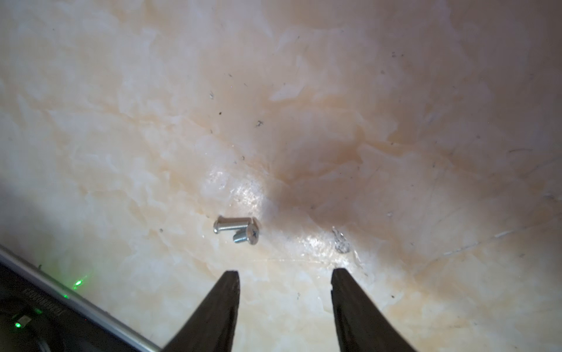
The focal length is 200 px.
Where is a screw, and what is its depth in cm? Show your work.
Location: (225, 224)
Edges: (213, 225), (251, 219)
Size in the image = √((251 - 213)² + (225 - 219)²) = 38 px
Actual size ≈ 2.6 cm
Depth = focal length × actual size / size in the image = 200 × 2.6 / 38 = 13.7 cm
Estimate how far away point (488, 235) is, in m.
0.113
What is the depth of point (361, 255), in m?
0.124
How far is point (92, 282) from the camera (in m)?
0.151
